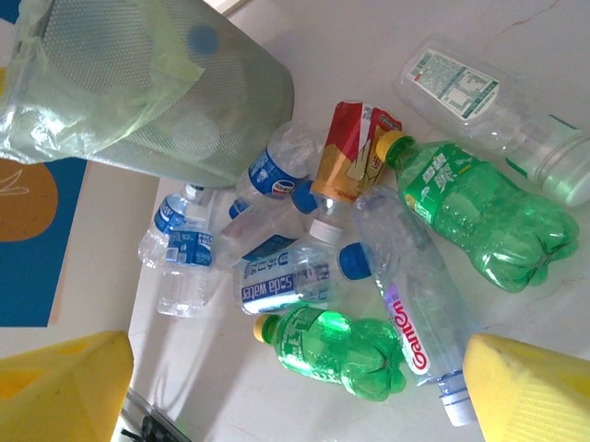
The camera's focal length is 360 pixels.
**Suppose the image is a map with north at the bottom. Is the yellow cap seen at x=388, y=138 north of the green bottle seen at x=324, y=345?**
No

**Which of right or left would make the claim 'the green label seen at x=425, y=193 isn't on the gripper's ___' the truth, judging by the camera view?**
Left

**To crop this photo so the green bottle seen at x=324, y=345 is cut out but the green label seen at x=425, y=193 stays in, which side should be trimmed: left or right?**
Left

